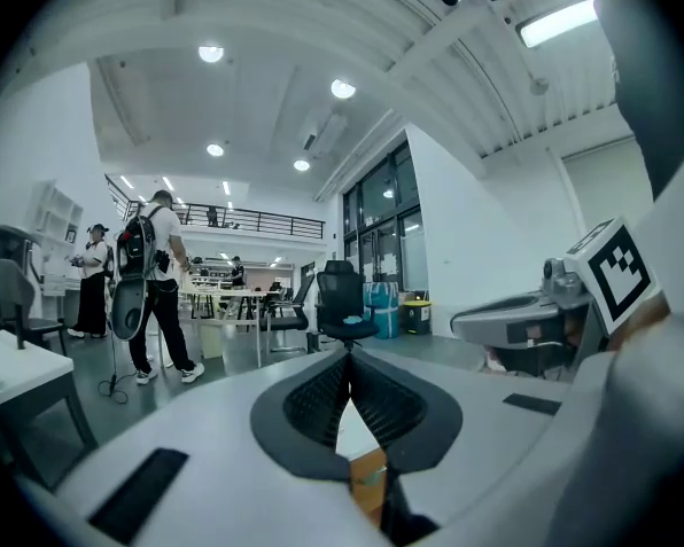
farther of the surface at (434, 150) and the surface at (372, 210) ... surface at (372, 210)
the surface at (372, 210) to the surface at (434, 150) straight line (m) ... 2.42
depth of the surface at (261, 187) (m) ... 5.79
lens-to-surface at (302, 108) distance (m) ... 3.31
distance the surface at (261, 187) to the surface at (370, 240) (m) ... 4.62
d(the surface at (302, 108), the surface at (272, 161)) (m) ... 2.26
further back: the surface at (281, 239) or the surface at (370, 240) ... surface at (281, 239)
